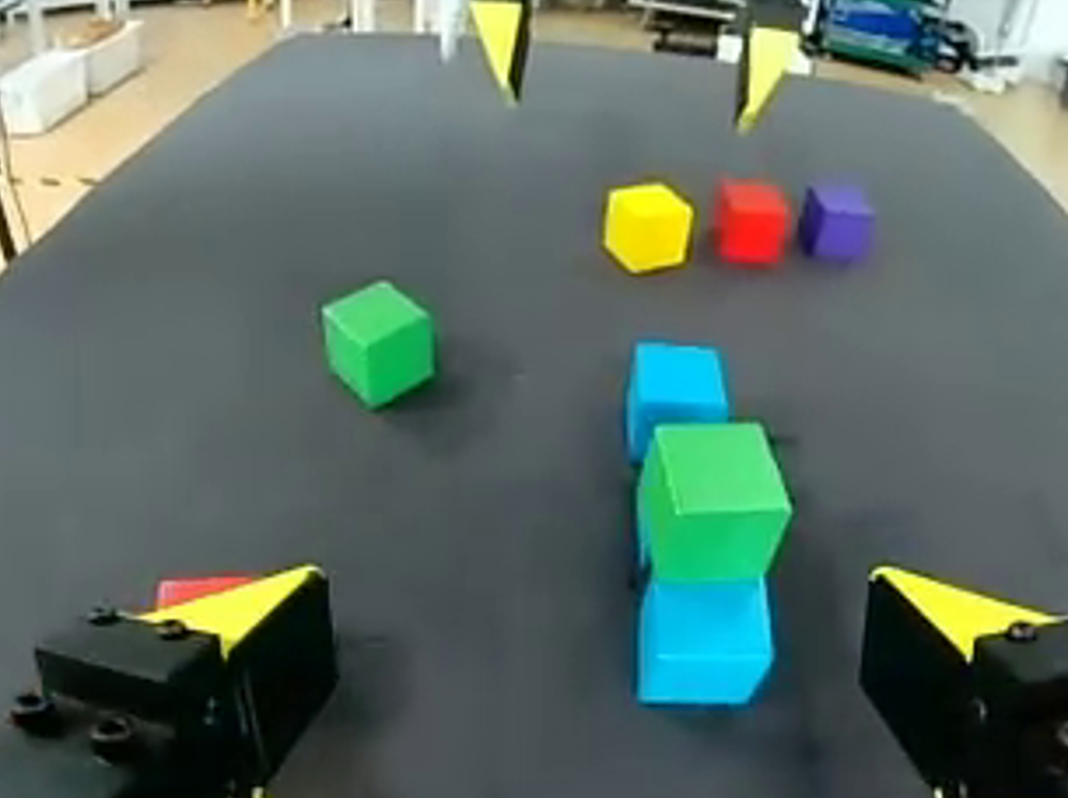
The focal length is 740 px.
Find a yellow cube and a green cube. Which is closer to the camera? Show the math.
Yellow cube: pixel (646, 222), depth: about 34.7 cm
Green cube: pixel (716, 502), depth: about 16.8 cm
Depths: 16.8 < 34.7
Answer: green cube
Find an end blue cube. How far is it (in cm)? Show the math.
Position in the image: (677, 383)
Edges: (628, 402), (726, 402)
Apparent size = 726 - 628 = 98 px
Real size: about 3.2 cm
Depth = focal length * real size / apparent size = 740 * 3.2 / 98 = 24.2 cm
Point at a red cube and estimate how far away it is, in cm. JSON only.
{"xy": [754, 208], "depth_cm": 36.5}
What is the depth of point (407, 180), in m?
0.41
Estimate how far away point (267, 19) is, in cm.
340.5
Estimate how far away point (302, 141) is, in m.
0.44
